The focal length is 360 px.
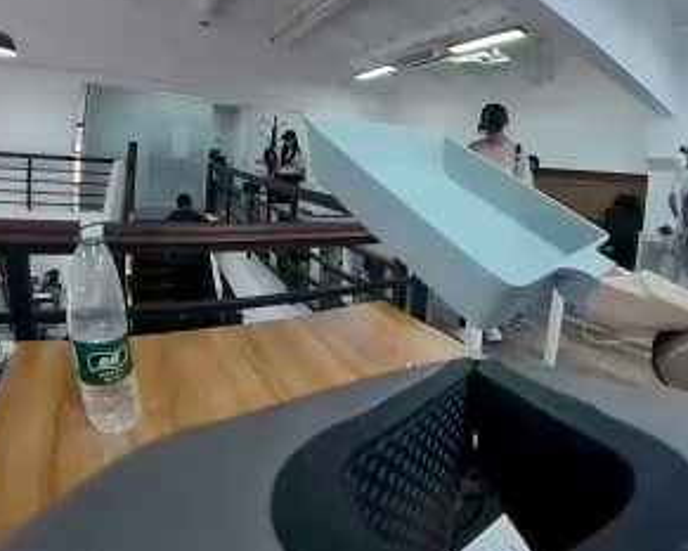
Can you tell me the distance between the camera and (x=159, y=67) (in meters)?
5.14

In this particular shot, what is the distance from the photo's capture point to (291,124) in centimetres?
625.8

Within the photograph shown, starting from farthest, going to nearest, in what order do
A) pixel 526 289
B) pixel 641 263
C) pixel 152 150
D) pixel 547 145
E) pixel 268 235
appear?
pixel 152 150
pixel 547 145
pixel 641 263
pixel 268 235
pixel 526 289

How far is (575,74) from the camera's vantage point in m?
3.55

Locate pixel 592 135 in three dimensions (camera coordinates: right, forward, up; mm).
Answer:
(3101, 3547, 1709)

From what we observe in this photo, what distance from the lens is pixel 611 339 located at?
2.27 metres

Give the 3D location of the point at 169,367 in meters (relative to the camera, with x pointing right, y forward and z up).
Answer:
(-0.369, 0.785, -0.198)

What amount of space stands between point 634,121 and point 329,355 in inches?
177.11

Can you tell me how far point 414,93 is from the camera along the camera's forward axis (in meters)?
6.08

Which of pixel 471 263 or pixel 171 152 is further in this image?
pixel 171 152

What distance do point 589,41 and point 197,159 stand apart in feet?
21.29

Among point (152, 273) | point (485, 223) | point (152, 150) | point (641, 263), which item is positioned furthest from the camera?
point (152, 150)

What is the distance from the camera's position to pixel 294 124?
20.598ft

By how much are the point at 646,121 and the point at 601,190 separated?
3.489 ft

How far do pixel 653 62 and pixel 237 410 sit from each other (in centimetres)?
374.5

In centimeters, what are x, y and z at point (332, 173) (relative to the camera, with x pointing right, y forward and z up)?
(-0.9, 22.3, 6.3)

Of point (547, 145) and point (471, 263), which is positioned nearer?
point (471, 263)

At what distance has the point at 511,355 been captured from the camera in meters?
2.24

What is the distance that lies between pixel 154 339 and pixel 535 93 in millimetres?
5251

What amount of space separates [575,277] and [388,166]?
0.19m

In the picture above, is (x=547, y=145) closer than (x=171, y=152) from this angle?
Yes

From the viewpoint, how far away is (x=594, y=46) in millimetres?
1521

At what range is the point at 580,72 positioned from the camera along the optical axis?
3491 mm
